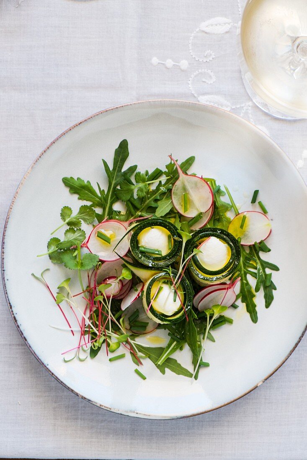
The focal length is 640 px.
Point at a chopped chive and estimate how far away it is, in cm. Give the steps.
Location: (231, 200)
Edge pixels: (224, 184), (237, 214)
Apparent span = sqrt((237 - 224)^2 + (214 - 184)^2) = 33 px
True span: about 2.6 cm
Distance from the camera = focal length * true span / apparent span = 640 * 2.6 / 33 = 50.4 cm
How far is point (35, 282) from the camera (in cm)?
48.9
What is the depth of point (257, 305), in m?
0.50
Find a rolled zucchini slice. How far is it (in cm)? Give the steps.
Location: (212, 256)
Edge pixels: (203, 285), (220, 228)
Apparent span = sqrt((220 - 203)^2 + (285 - 228)^2) = 59 px
True span: about 4.5 cm
Distance from the camera = focal length * true span / apparent span = 640 * 4.5 / 59 = 48.8 cm
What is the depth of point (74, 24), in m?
0.51
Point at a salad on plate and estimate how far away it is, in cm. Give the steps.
Location: (157, 264)
Edge pixels: (52, 297), (270, 226)
Apparent span = sqrt((270 - 52)^2 + (297 - 226)^2) = 229 px
True span: about 17.5 cm
Distance from the camera = focal length * true span / apparent span = 640 * 17.5 / 229 = 48.9 cm
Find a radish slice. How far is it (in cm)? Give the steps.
Location: (192, 193)
Edge pixels: (169, 155), (201, 212)
Apparent span = sqrt((201 - 169)^2 + (212 - 155)^2) = 65 px
True span: about 5.0 cm
Distance from the camera = focal length * true span / apparent span = 640 * 5.0 / 65 = 49.2 cm
